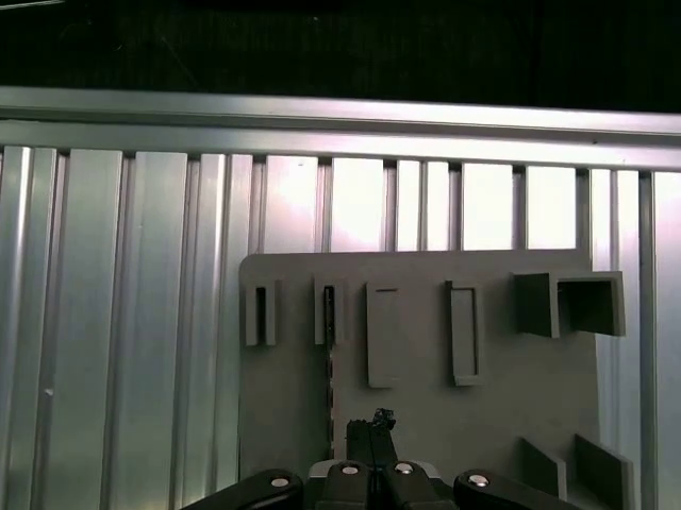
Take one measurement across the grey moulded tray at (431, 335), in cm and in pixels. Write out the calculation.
Physical size ~ 20.6 cm
Edges: (242, 379), (596, 379)
Size in the image = 596 - 242 = 354 px
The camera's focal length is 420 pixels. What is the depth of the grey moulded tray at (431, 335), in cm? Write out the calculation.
Distance = focal length * physical size / size in the image = 420 * 20.6 / 354 = 24.4 cm
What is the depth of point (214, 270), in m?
0.249
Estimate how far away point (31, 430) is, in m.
0.240
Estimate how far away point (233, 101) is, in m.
0.254
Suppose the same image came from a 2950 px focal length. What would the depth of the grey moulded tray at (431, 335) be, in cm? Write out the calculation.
Distance = focal length * physical size / size in the image = 2950 * 20.6 / 354 = 171.7 cm
